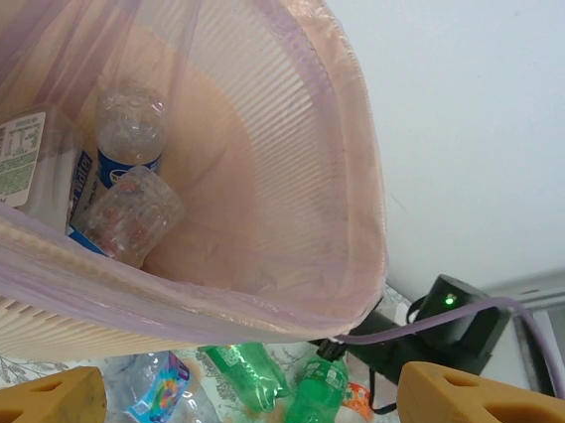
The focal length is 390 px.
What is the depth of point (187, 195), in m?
0.370
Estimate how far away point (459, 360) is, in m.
0.354
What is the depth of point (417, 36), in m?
0.462
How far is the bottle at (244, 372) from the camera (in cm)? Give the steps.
Actual size ≈ 5.3 cm
Endpoints: (230, 384), (267, 355)
Size in pixels = √((267 - 230)² + (384 - 355)²) = 47 px
Depth = focal length × actual size / size in pixels = 390 × 5.3 / 47 = 44.0 cm
